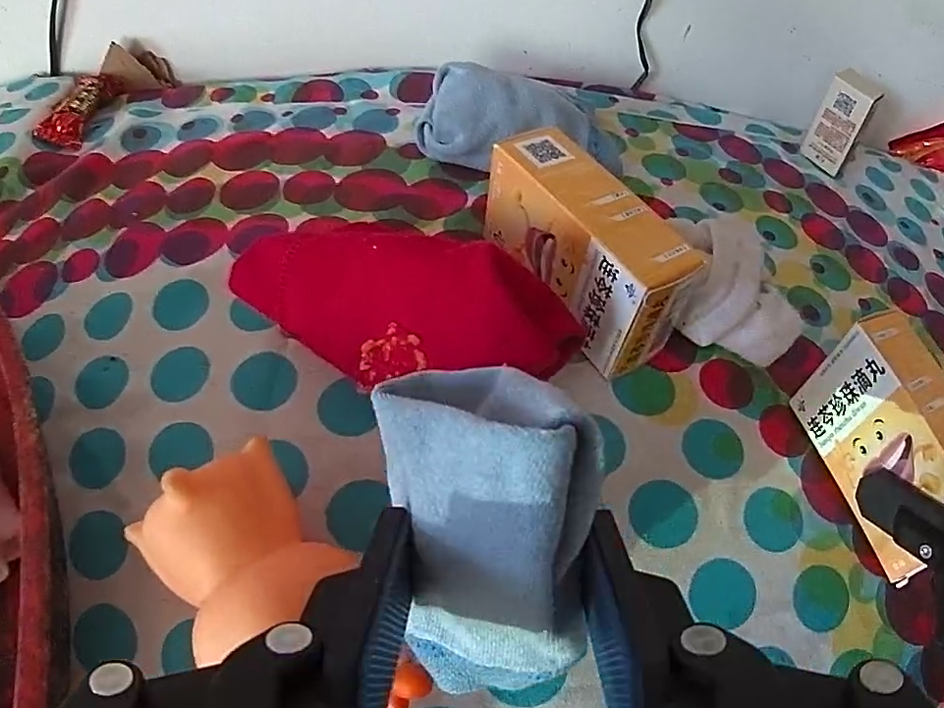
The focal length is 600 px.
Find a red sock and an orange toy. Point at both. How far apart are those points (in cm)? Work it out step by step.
Red sock: pixel (381, 302), depth ≈ 17.6 cm
Orange toy: pixel (222, 542), depth ≈ 13.0 cm
Difference across the image ≈ 6.9 cm
Depth difference = 17.6 − 13.0 = 4.6 cm
Total distance = √(difference across the image² + depth difference²) = √(6.9² + 4.6²) = 8.3 cm
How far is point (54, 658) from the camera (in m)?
0.115
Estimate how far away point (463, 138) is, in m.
0.260
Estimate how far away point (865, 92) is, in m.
0.275
